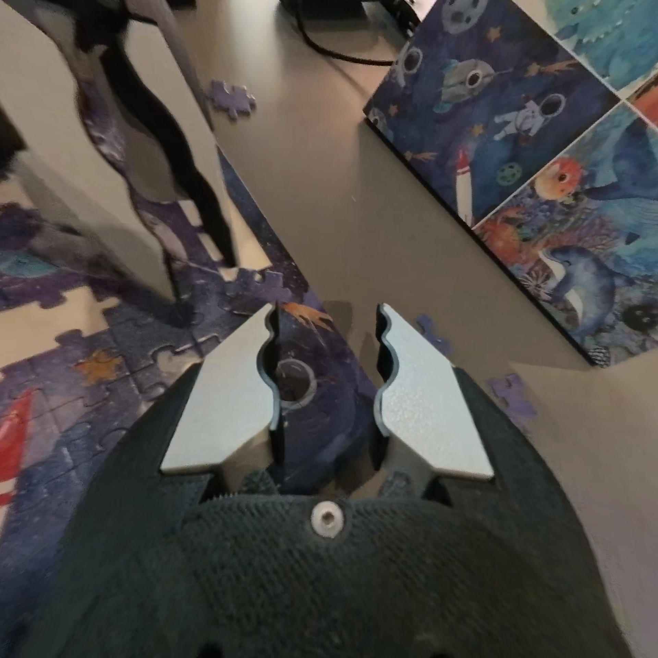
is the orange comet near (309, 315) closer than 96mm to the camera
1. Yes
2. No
2
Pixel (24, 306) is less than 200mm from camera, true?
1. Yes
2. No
1
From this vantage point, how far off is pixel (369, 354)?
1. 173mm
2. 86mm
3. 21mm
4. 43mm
1
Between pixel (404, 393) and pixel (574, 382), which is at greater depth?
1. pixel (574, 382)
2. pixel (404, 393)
1
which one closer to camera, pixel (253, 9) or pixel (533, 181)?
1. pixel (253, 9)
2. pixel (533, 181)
2
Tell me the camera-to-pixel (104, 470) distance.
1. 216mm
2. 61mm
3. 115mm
2
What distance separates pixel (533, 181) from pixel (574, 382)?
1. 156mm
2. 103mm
1
